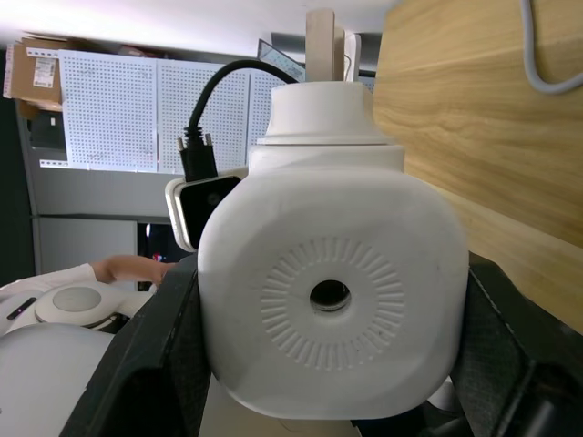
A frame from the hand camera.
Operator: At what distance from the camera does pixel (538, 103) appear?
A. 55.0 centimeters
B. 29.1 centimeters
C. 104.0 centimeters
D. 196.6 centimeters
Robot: B.
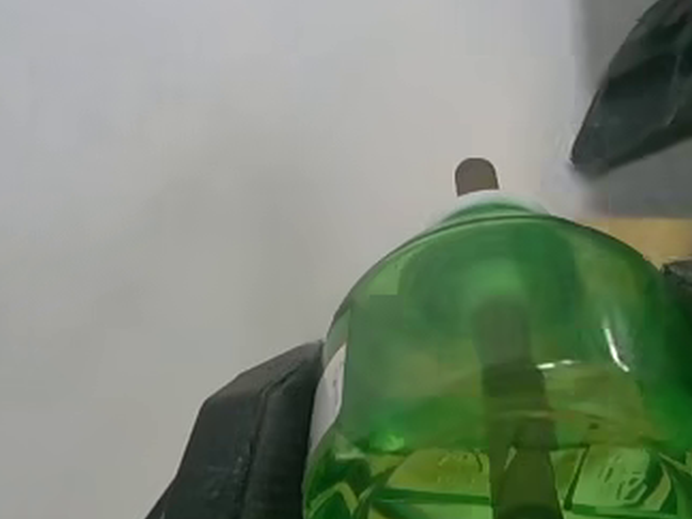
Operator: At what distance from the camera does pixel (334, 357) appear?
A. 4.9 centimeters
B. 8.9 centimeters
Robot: B.
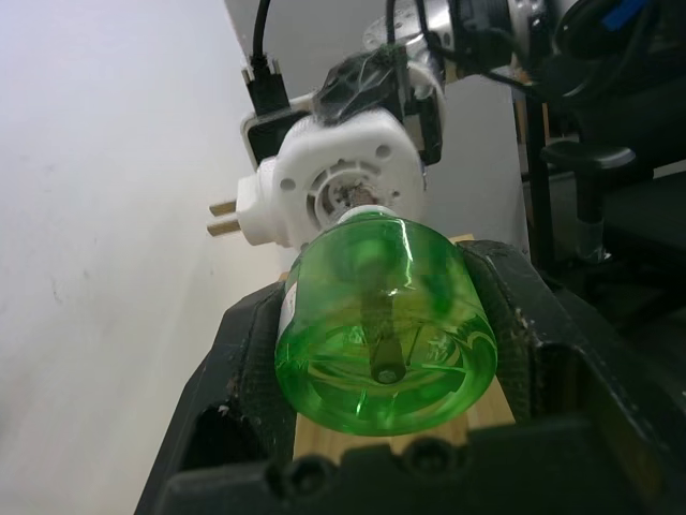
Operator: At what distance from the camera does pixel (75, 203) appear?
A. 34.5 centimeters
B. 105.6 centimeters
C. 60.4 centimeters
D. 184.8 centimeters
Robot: A.
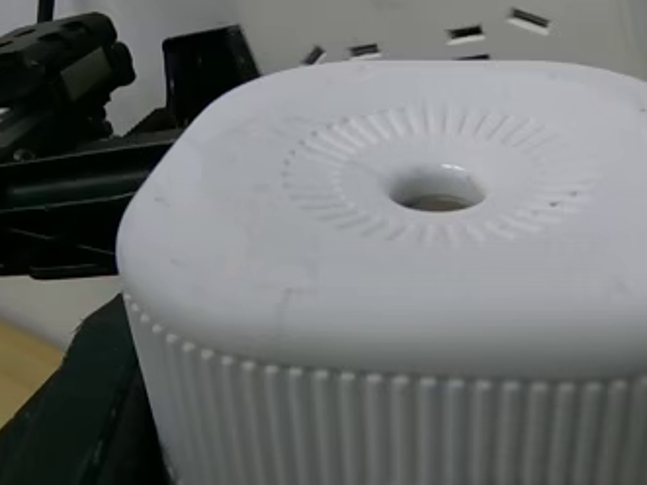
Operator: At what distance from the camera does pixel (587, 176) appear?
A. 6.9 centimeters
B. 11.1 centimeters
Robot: A.
